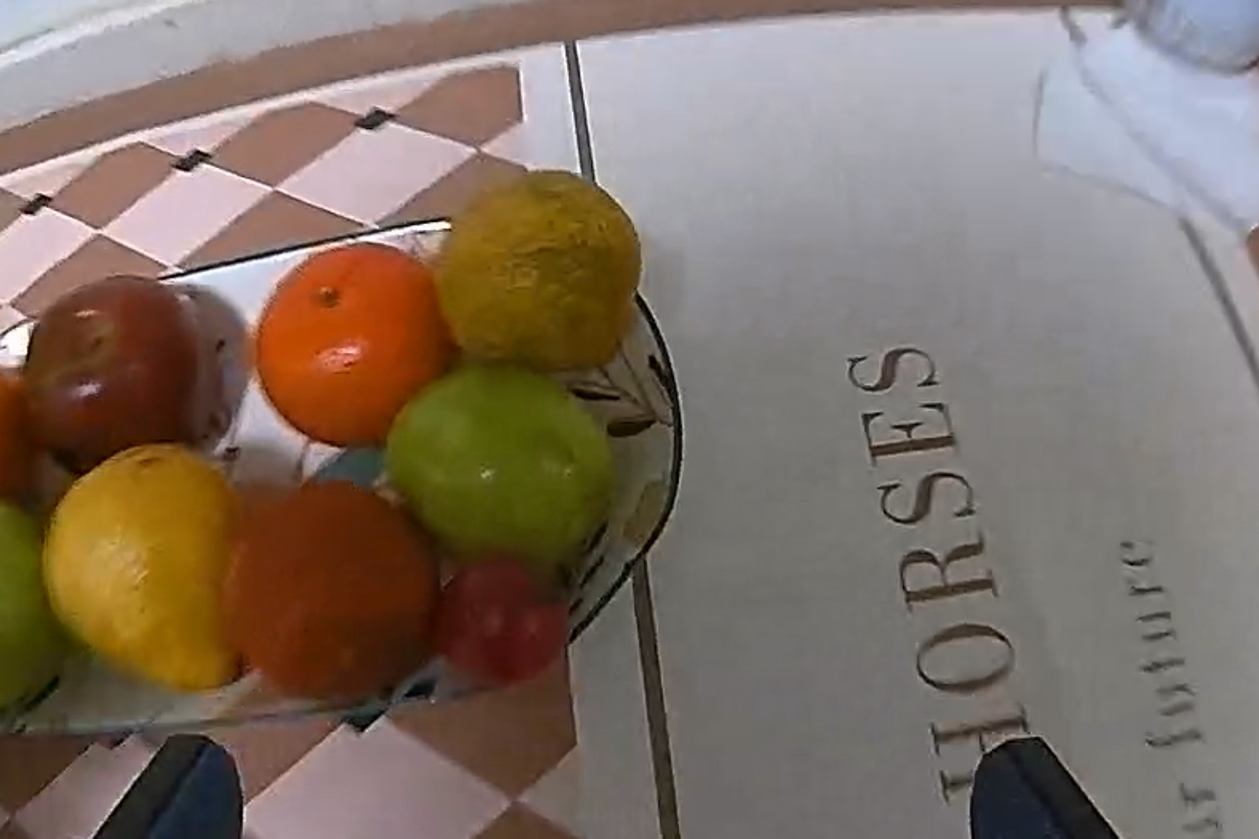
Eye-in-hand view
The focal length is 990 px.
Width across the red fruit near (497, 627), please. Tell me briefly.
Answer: 3.0 cm wide.
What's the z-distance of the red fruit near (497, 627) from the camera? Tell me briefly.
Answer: Approximately 22.6 cm.
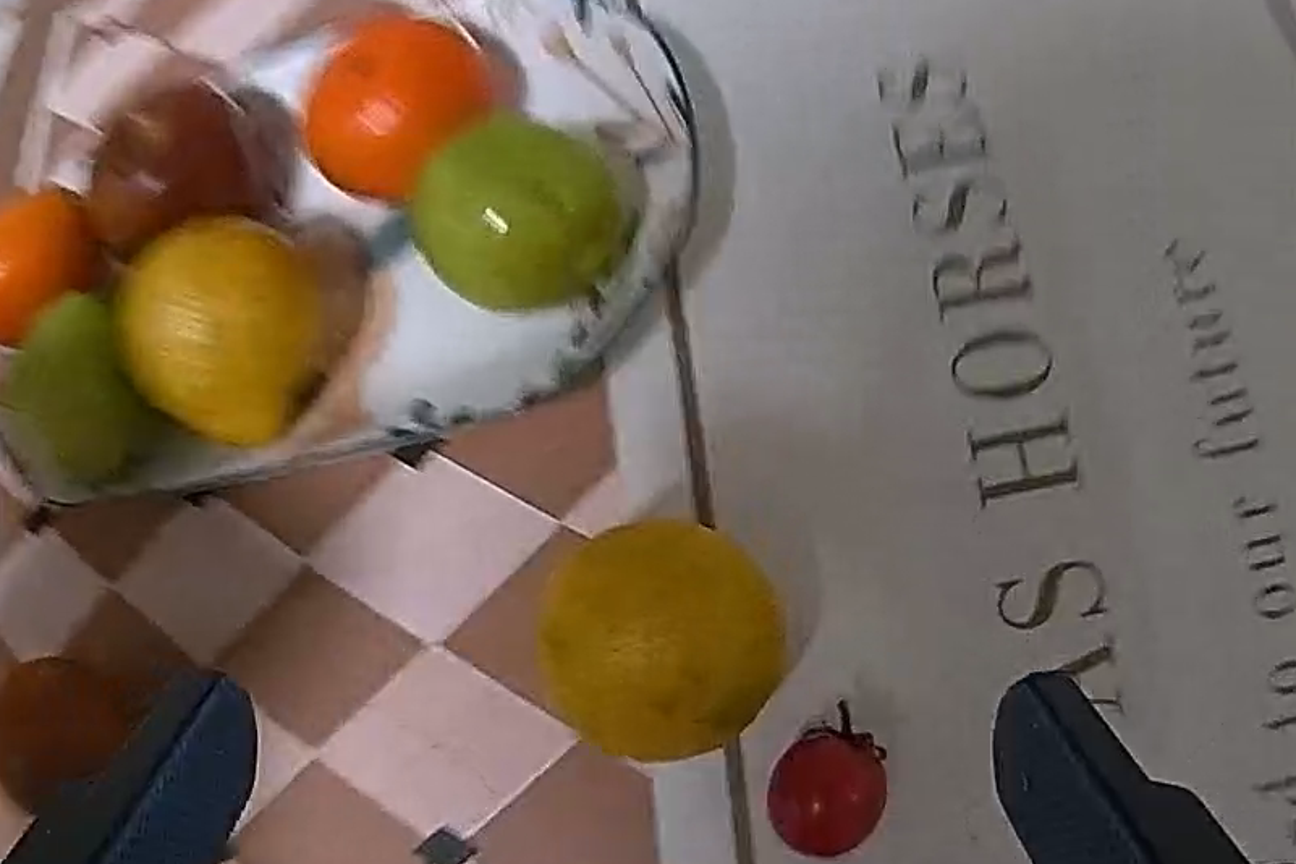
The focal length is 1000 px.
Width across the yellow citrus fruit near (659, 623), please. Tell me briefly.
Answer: 5.5 cm wide.
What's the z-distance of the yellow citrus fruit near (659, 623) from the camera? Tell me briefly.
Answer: Approximately 21.2 cm.
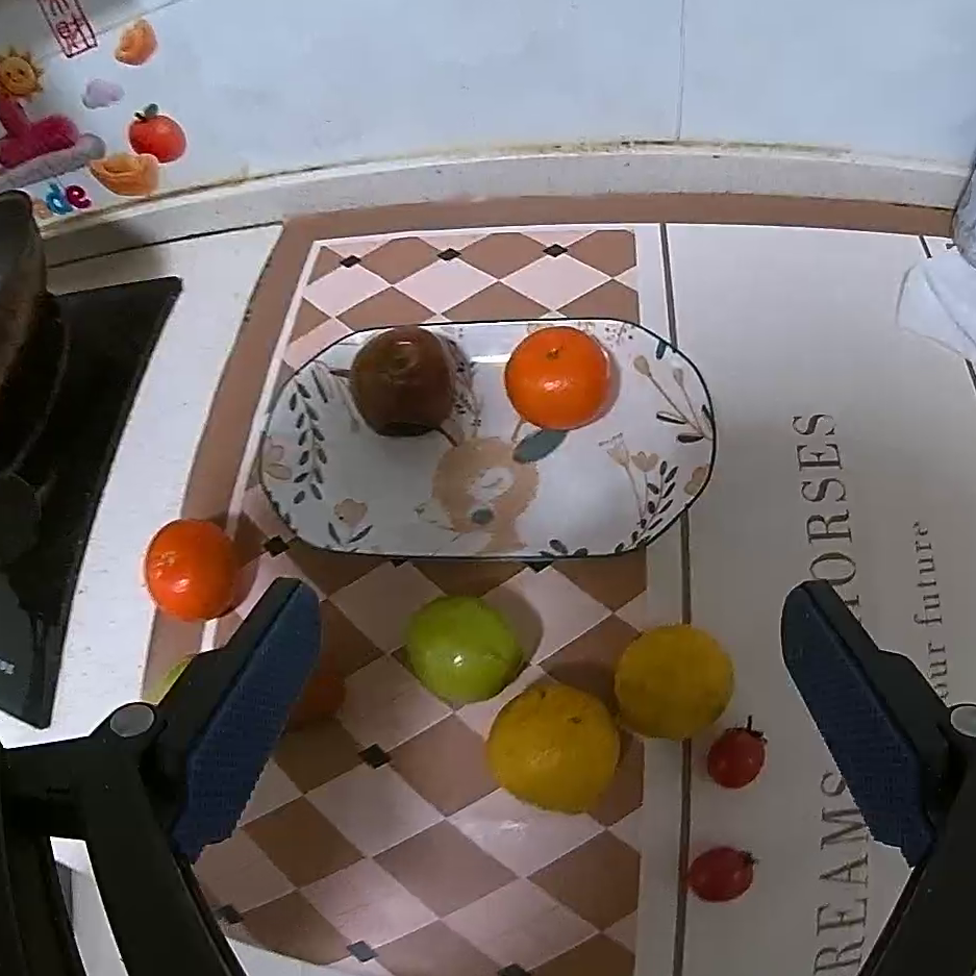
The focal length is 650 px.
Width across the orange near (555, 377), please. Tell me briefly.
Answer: 6.0 cm wide.
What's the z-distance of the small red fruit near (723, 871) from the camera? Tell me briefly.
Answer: Approximately 24.2 cm.
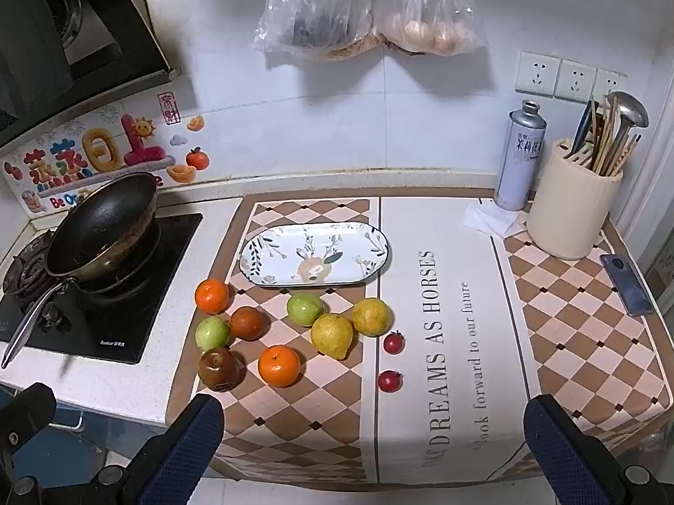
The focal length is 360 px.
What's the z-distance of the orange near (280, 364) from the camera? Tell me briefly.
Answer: Approximately 49.1 cm.
